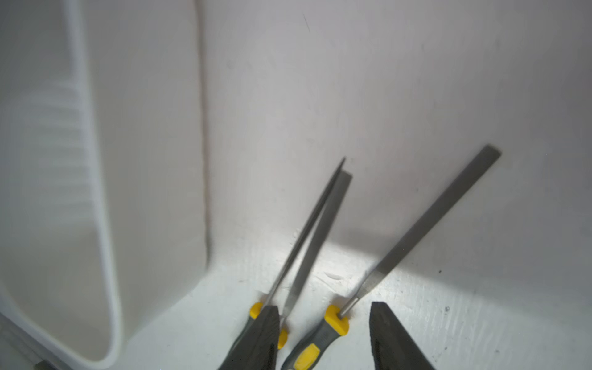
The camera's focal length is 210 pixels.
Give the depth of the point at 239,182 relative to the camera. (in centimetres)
14 cm

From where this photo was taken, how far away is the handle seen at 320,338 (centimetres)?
13 cm

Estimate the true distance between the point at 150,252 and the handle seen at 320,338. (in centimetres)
11 cm

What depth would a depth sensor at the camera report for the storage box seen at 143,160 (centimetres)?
10 cm

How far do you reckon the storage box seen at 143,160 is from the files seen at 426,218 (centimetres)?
14 cm

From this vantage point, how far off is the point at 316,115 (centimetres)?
12 cm

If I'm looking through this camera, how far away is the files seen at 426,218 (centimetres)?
10 cm

